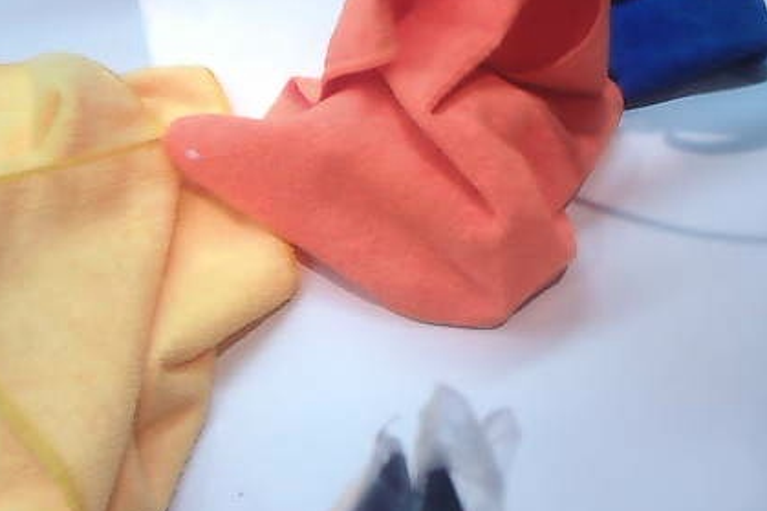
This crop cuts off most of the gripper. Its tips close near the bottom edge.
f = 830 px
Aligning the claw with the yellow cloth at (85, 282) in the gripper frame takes 13.6 centimetres to the left and 10.2 centimetres down.
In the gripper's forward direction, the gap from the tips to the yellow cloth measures 17.0 centimetres.
